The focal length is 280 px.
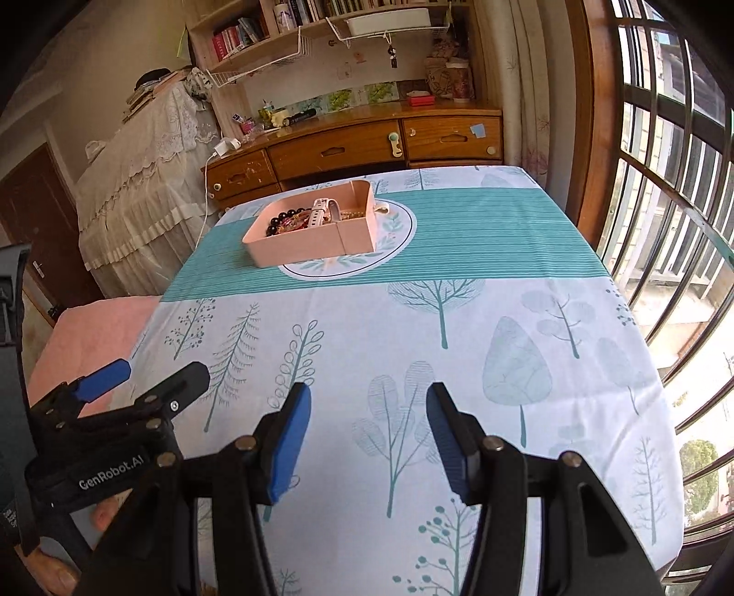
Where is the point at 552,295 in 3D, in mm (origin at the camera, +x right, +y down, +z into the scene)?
(185, -20, 239)

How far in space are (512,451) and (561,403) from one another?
0.492ft

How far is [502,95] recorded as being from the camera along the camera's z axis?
0.600m

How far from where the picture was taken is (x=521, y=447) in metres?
0.160

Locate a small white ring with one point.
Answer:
(383, 209)

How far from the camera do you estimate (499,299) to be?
25.0cm

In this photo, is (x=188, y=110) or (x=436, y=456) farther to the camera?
(x=188, y=110)

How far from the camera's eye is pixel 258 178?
3.140ft

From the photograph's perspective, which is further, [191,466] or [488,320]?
[488,320]

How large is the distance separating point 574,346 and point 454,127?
834 millimetres

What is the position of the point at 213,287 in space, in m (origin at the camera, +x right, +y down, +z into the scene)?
(-0.232, -0.042, 0.372)

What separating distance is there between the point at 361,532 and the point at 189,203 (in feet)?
4.450

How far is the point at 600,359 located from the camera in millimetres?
181

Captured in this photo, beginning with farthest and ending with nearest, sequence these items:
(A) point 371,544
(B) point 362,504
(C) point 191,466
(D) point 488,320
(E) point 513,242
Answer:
(E) point 513,242 → (D) point 488,320 → (B) point 362,504 → (A) point 371,544 → (C) point 191,466

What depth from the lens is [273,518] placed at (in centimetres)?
15.9

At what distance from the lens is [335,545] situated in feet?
0.463

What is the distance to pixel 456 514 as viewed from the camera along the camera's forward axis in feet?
0.467

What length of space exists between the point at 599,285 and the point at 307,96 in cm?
150.7
